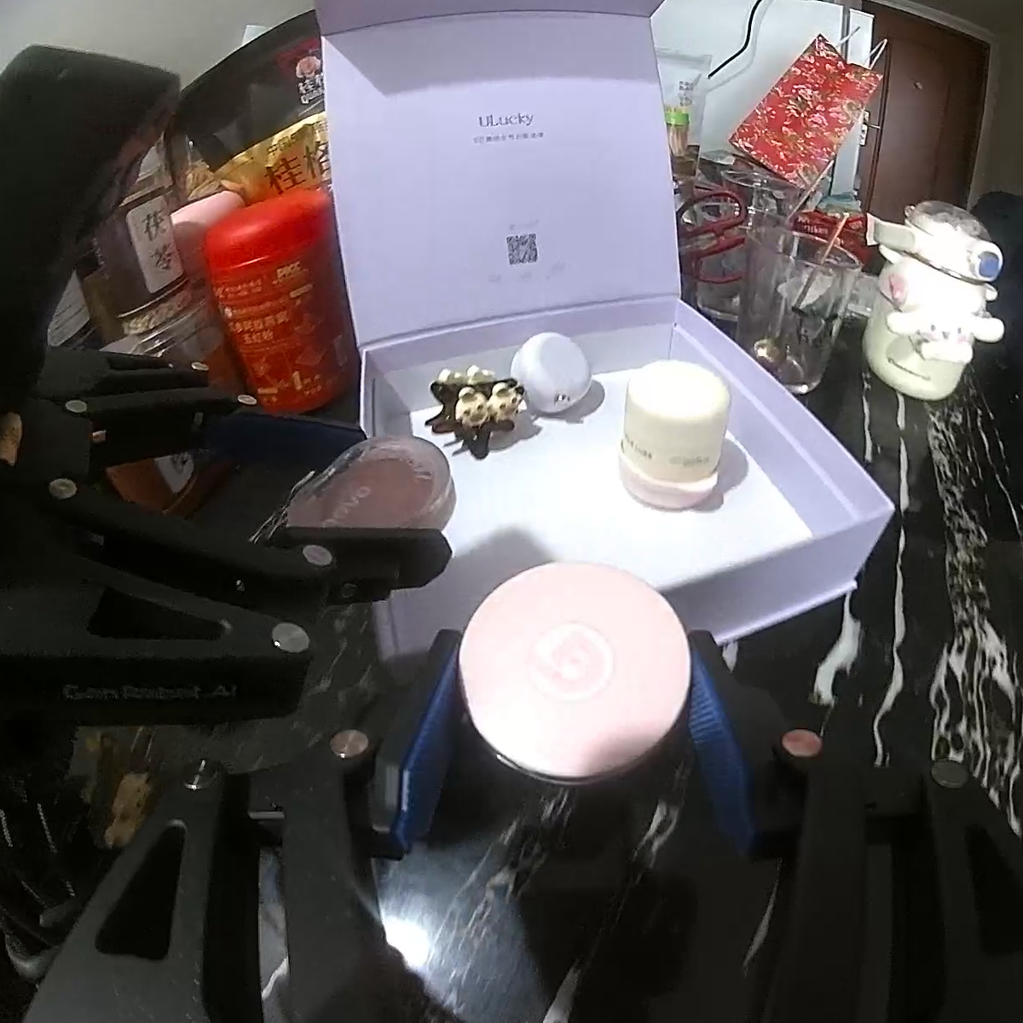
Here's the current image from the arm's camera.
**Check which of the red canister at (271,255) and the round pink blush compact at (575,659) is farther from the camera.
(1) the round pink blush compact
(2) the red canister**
2

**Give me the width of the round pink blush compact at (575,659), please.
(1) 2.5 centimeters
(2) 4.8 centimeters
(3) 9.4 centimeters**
2

